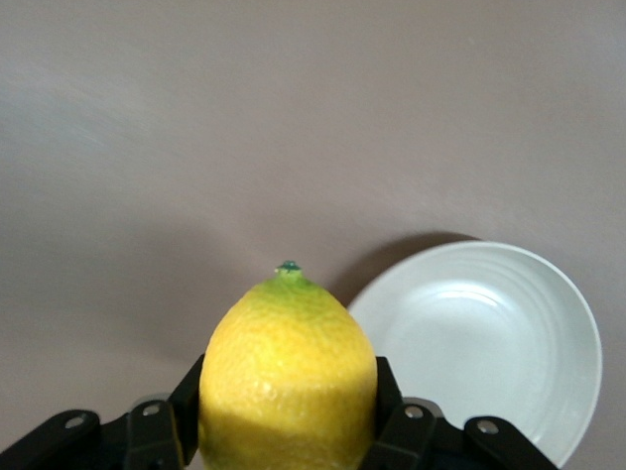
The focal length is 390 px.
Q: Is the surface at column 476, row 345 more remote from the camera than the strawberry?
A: No strawberry in view, so I can't say.
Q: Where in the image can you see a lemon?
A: column 288, row 373
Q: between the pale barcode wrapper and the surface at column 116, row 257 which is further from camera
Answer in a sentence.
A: I'd need a view that shows the pale barcode wrapper, and this one doesn't.
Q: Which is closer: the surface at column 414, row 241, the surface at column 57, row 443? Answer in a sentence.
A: In the depth comparison of the surface at column 414, row 241 and the surface at column 57, row 443, the closer one is the surface at column 57, row 443.
